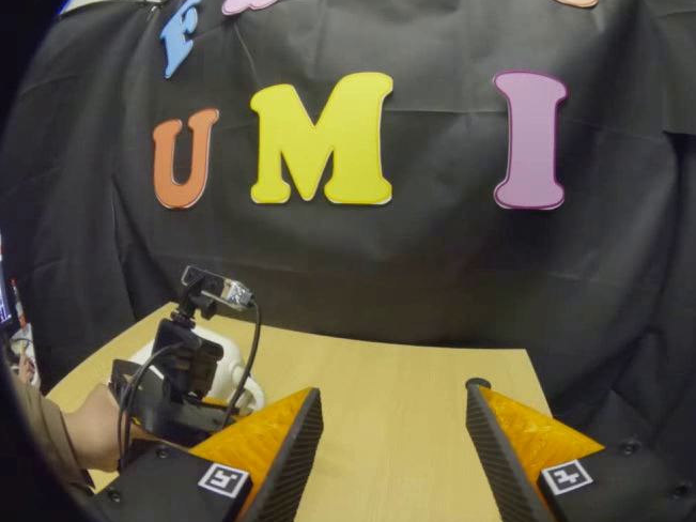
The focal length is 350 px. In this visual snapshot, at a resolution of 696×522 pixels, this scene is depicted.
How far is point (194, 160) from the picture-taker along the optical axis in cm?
87.8

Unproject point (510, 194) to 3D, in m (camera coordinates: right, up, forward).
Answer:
(0.315, 0.154, 0.625)

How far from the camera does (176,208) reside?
3.114 feet

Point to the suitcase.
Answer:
[233, 373]

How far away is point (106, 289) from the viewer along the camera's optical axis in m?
1.140

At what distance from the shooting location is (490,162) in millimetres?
612

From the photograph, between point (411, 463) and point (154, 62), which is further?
point (154, 62)

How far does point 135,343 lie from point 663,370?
1.502 metres

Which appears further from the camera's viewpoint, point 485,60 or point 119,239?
point 119,239

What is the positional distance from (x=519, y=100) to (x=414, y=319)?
58.6 centimetres

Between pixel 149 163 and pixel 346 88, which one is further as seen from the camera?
pixel 149 163

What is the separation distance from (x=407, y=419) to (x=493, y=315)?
339mm

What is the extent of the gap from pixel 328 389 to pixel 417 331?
266 millimetres

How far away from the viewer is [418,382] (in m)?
0.668

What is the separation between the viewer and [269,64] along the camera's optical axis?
0.723 meters

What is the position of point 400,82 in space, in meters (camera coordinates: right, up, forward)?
(0.096, 0.413, 0.627)

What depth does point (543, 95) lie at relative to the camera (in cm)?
55.4

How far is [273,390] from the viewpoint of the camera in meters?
0.654
